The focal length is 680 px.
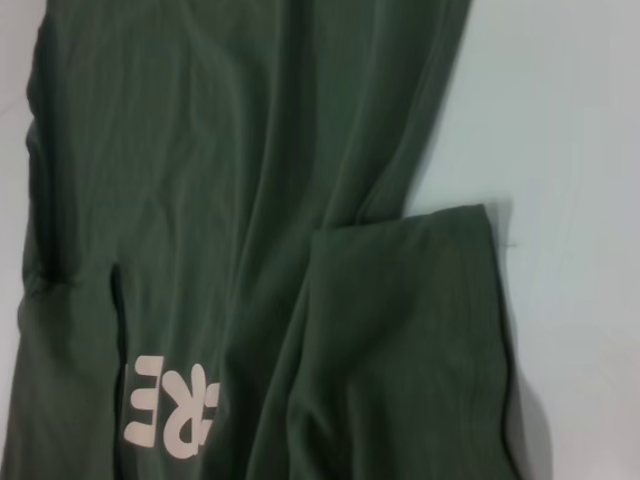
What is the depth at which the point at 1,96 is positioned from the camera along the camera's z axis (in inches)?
29.65

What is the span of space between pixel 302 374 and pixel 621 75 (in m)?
0.18

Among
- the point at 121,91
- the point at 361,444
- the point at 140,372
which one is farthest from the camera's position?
the point at 121,91

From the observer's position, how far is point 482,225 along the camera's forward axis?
26.8 cm

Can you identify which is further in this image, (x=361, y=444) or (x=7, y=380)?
(x=7, y=380)

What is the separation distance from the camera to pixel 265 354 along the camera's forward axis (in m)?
0.33

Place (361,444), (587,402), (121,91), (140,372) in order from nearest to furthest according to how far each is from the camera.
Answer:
(587,402) → (361,444) → (140,372) → (121,91)

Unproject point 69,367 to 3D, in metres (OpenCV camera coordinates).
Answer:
(-0.173, 0.088, 0.473)

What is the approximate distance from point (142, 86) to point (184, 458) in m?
0.27

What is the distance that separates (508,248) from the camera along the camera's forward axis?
26.2cm

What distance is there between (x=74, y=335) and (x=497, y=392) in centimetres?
33.3

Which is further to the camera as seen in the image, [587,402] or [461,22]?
[461,22]

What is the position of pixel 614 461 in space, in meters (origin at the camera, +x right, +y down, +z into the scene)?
(0.095, 0.071, 0.221)

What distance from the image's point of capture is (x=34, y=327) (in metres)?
0.50

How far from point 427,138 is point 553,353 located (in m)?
0.11

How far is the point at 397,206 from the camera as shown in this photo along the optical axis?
303mm

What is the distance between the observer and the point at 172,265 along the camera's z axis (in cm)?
42.4

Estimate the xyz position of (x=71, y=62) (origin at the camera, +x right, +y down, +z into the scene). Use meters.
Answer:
(-0.225, -0.161, 0.615)

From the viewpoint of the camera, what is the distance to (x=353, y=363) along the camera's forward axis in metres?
0.29

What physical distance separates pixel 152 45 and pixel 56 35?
19.9cm

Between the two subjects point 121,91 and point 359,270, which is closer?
point 359,270

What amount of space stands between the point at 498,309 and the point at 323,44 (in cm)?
18.1

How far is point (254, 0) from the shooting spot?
423 millimetres
